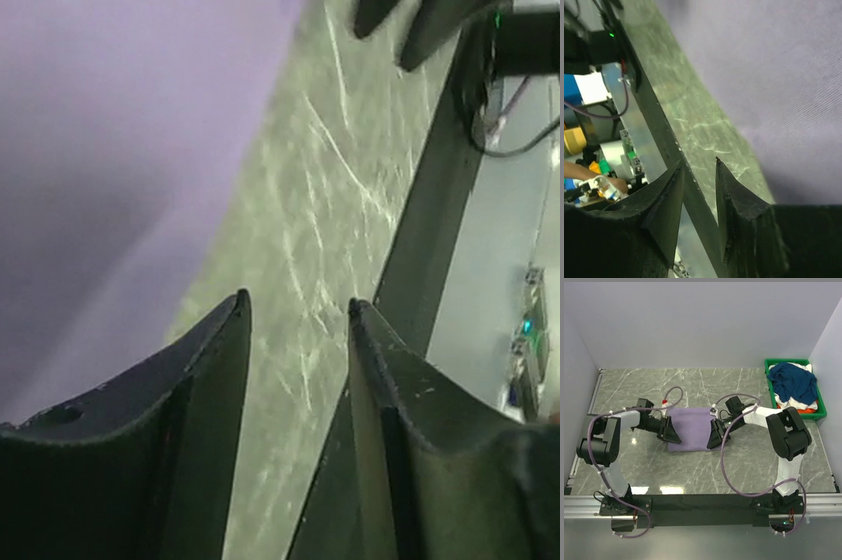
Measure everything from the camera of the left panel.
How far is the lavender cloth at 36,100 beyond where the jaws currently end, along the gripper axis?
4.8 cm
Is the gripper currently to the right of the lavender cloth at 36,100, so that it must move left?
Yep
